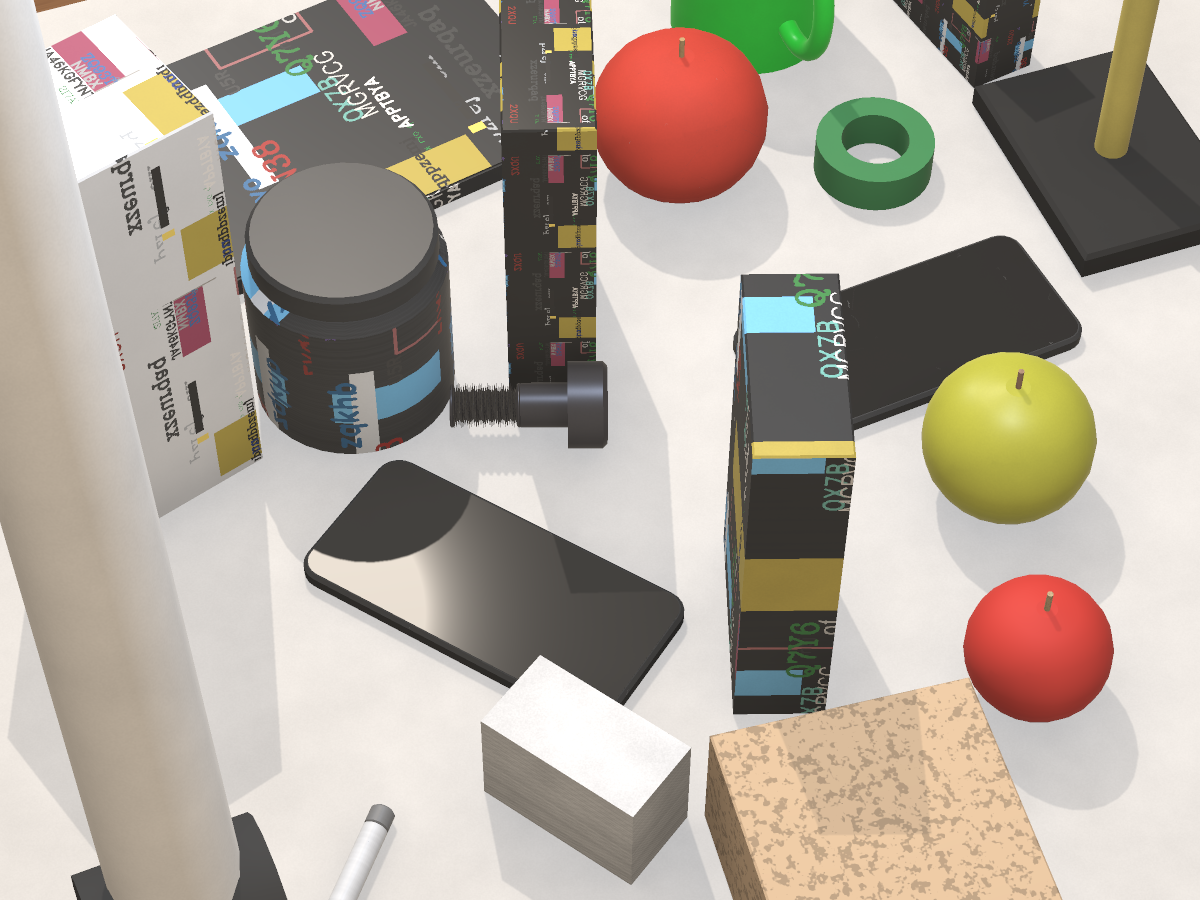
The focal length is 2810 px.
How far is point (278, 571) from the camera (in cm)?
118.4
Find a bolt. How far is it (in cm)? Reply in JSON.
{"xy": [544, 405], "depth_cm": 120.7}
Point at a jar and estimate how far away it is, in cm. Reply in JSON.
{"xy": [348, 308], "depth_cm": 114.7}
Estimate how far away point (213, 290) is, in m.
1.125
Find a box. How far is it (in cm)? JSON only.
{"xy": [787, 491], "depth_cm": 102.4}
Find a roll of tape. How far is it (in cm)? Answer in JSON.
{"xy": [867, 177], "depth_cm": 130.3}
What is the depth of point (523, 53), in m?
1.140
